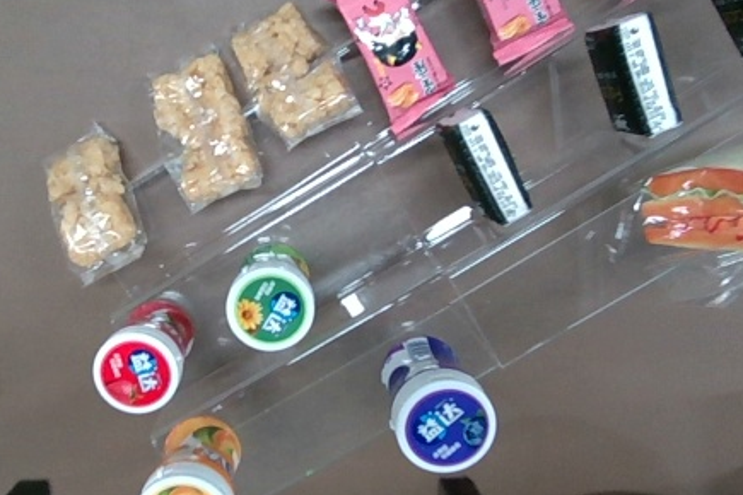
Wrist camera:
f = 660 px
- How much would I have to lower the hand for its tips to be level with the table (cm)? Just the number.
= 42.1
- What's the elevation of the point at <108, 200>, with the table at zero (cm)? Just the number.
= 5.0
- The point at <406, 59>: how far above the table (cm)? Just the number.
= 6.5
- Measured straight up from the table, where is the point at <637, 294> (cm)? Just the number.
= 0.0
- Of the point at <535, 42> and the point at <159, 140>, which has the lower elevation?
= point at <159, 140>
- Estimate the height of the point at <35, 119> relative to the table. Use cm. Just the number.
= 0.0
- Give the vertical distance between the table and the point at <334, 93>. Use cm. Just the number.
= 5.7
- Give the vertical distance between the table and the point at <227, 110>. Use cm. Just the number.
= 4.6
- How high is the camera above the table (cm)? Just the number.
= 56.3
